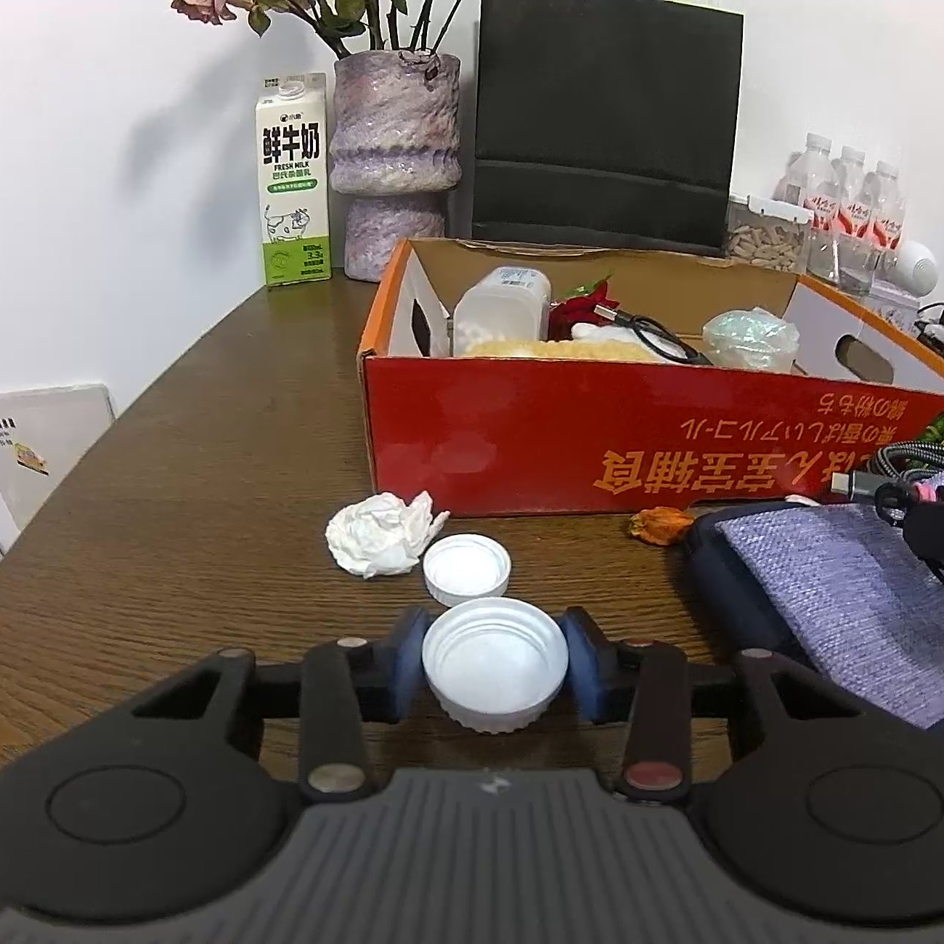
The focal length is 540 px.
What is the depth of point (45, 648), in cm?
14.7
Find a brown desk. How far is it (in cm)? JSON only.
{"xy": [161, 509], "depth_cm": 21.9}
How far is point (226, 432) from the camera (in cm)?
27.5
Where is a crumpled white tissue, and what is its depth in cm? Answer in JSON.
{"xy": [386, 534], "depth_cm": 19.0}
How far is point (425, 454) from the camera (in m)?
0.199
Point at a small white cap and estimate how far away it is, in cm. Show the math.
Location: (468, 568)
Edge pixels: (423, 576), (511, 558)
Size in the image = sqrt((511 - 423)**2 + (576 - 558)**2) = 90 px
Actual size ~ 3.1 cm
Depth = focal length * actual size / size in the image = 540 * 3.1 / 90 = 18.6 cm
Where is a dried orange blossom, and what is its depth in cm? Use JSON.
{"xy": [662, 525], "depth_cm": 20.8}
